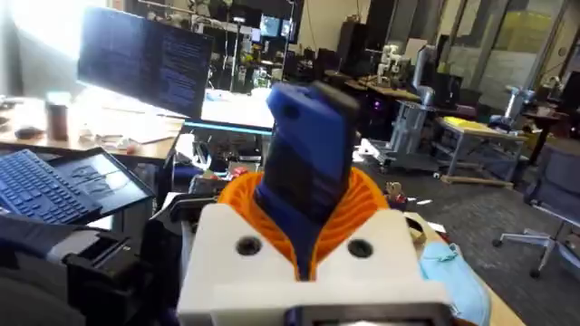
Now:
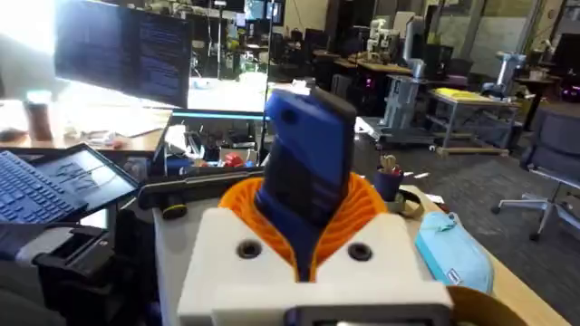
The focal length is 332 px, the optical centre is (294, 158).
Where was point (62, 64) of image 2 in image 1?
[85, 69]
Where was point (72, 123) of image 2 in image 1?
[88, 126]
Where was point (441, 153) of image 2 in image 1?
[445, 181]
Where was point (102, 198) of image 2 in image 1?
[116, 203]
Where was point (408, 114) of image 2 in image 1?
[414, 140]
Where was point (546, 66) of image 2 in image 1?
[554, 102]
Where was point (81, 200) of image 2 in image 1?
[95, 203]
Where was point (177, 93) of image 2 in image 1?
[192, 104]
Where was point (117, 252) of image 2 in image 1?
[141, 258]
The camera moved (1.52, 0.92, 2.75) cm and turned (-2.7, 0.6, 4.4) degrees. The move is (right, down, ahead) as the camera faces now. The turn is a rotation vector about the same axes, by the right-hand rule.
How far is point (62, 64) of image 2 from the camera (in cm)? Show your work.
In image 1: (85, 69)
Lens distortion: small
Corrected for the turn = (85, 69) rotated by (2.7, -0.6, -4.4) degrees = (70, 68)
Disparity in x = 70 − 62 = 8 px, too small to triangulate
Estimated depth ≈ 143.5 cm
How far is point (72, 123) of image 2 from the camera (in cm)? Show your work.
In image 1: (88, 126)
Lens distortion: small
Corrected for the turn = (88, 126) rotated by (2.7, -0.6, -4.4) degrees = (80, 126)
Disparity in x = 80 − 72 = 8 px, too small to triangulate
Estimated depth ≈ 151.1 cm
